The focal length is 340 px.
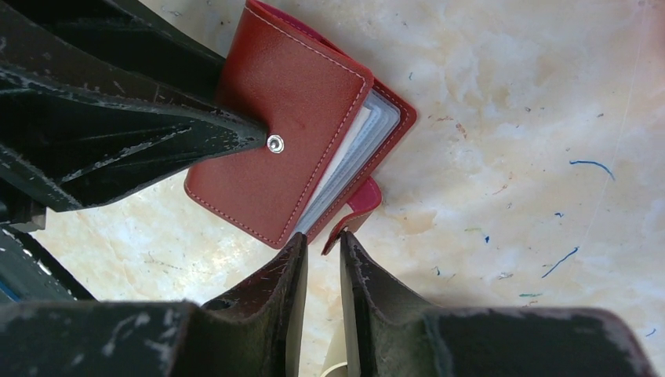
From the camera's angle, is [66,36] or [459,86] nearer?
[66,36]

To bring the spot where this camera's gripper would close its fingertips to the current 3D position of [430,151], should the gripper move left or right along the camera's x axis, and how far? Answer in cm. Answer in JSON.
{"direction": "right", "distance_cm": 5.2}

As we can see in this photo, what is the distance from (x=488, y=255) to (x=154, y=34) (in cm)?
18.9

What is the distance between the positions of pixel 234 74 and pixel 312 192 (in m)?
0.063

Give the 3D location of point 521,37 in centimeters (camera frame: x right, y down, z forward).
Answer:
(7.8, -6.3, 13.9)

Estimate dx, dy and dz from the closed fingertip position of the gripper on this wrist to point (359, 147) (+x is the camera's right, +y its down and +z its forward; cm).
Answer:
(1.6, -4.0, 0.5)

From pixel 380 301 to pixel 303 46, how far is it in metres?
0.100

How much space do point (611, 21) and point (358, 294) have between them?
5.66 inches

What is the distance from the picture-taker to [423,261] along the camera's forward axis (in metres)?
0.197

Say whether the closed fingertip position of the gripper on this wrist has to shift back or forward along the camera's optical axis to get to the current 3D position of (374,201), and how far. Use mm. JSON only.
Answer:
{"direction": "forward", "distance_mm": 28}

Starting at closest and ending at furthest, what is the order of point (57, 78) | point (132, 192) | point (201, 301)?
point (57, 78)
point (132, 192)
point (201, 301)

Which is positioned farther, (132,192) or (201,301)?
(201,301)

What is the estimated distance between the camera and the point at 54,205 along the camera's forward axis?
0.124 m

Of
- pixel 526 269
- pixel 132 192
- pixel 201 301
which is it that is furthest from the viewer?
pixel 201 301

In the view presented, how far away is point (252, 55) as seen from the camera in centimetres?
13.9

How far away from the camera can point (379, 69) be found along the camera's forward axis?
15.7 cm

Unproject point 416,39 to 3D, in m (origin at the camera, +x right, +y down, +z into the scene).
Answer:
(0.037, -0.066, 0.148)

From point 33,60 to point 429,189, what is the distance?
0.159 meters

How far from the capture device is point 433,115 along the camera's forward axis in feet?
0.526

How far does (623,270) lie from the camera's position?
171 millimetres

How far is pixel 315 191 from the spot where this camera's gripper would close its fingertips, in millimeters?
25

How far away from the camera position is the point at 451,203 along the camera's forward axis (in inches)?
6.98

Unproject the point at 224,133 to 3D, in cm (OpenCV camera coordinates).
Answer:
(-4.5, -2.4, 14.1)

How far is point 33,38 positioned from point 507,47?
0.161m

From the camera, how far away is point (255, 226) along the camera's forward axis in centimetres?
17.6

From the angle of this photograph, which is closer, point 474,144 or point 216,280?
point 474,144

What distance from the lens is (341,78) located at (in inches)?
5.18
